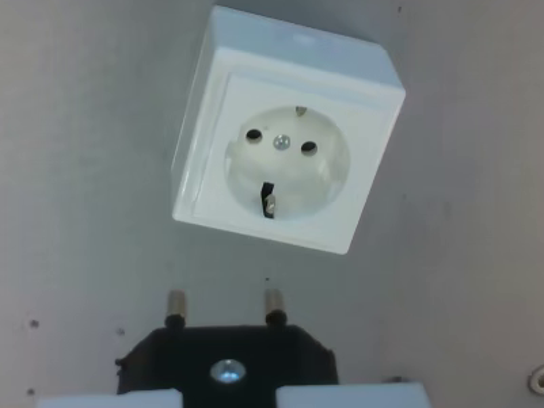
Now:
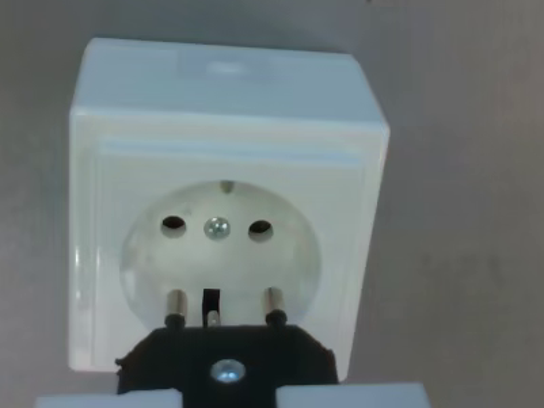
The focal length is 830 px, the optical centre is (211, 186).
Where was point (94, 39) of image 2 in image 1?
[216, 7]
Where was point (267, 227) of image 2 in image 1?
[314, 146]
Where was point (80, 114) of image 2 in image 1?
[222, 53]
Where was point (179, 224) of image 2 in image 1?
[257, 136]
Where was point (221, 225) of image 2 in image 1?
[284, 141]
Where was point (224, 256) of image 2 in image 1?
[282, 162]
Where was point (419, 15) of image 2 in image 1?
[429, 26]
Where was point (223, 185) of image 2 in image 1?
[298, 110]
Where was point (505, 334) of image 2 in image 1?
[448, 255]
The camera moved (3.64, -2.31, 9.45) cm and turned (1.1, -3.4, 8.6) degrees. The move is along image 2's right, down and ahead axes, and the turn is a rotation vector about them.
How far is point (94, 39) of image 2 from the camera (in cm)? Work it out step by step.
Match in image 1: (216, 7)
Lens distortion: small
With the camera's turn undone = (216, 7) rotated by (-1.1, 3.4, -8.6) degrees = (239, 21)
Shift in x = 239 − 94 = 145 px
Pixels from centre = 239 − 211 = 28 px
Depth = (focal length × move right − pixels from centre × move ahead) / shift = (830 × 3.64 − 28 × 9.45) / 145 = (3021.2 − 264.6) / 145 = 2756.6 / 145 = 19.0 cm
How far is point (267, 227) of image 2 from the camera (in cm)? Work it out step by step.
Match in image 1: (314, 146)
Lens distortion: small
With the camera's turn undone = (314, 146) rotated by (-1.1, 3.4, -8.6) degrees = (358, 143)
Shift in x = 358 − 267 = 91 px
Pixels from centre = 358 − 211 = 147 px
Depth = (focal length × move right − pixels from centre × move ahead) / shift = (830 × 3.64 − 147 × 9.45) / 91 = (3021.2 − 1389.15) / 91 = 1632.05 / 91 = 17.9 cm
